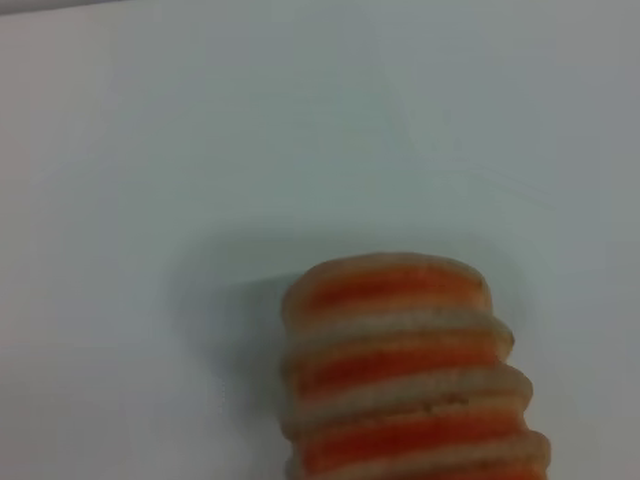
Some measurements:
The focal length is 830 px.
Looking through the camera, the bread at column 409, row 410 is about 0.22 m away.
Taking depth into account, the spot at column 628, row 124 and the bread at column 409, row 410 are 0.16 m apart.
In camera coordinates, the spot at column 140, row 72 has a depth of 0.32 m.
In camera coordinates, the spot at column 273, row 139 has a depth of 0.31 m.
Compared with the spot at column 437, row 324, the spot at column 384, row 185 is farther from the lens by 0.07 m.
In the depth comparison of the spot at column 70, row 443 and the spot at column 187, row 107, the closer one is the spot at column 70, row 443.
